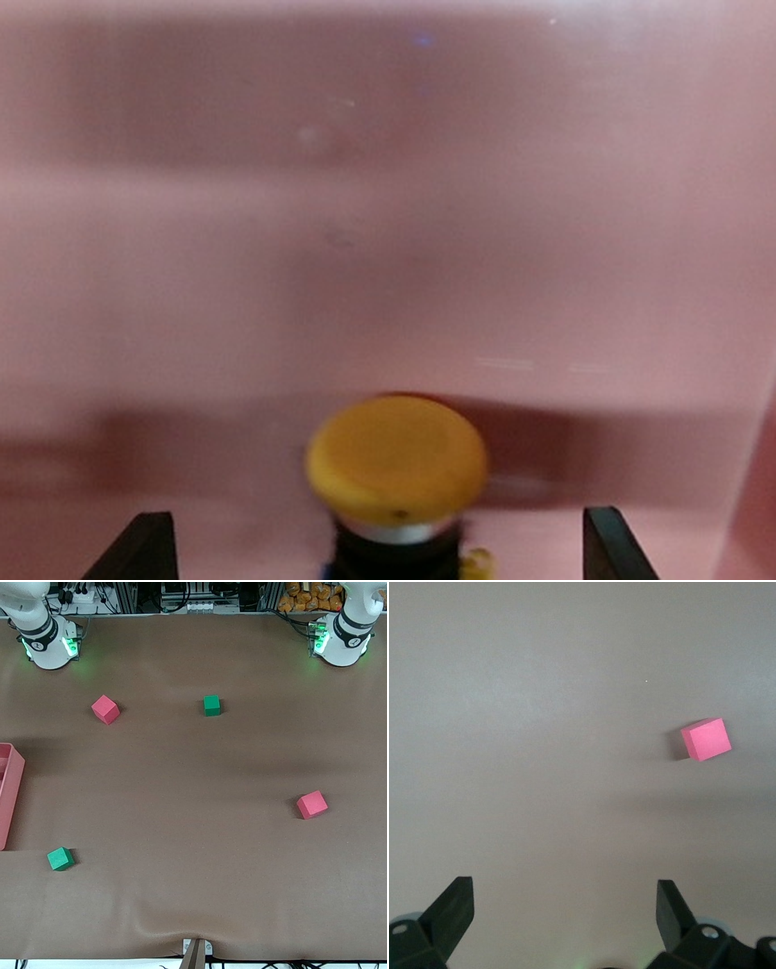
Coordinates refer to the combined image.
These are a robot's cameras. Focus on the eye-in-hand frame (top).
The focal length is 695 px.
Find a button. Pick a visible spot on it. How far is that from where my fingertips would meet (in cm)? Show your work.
Where the fingertips would meet: at (381, 522), depth ~ 16.4 cm
Button: at (394, 467), depth ~ 15.3 cm
Ahead = object depth - fingertip depth = 15.3 - 16.4 = -1.1 cm
Right of the fingertips ~ 0.4 cm
Down from the fingertips ~ -1.6 cm
Distance = sqrt(ahead**2 + right**2 + down**2) = sqrt((-1.1)**2 + 0.4**2 + (-1.6)**2) = 2.0 cm
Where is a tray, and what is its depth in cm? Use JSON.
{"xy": [389, 163], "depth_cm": 14.9}
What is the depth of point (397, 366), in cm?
16.8
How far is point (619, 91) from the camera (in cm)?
14.1
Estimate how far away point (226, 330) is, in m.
0.166
